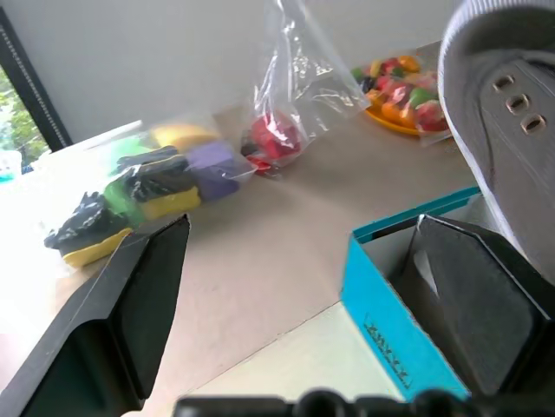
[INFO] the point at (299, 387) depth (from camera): 0.24 m
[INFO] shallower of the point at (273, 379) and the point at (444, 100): the point at (444, 100)
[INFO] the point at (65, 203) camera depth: 0.32 m
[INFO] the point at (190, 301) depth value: 0.30 m
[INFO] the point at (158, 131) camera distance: 0.39 m
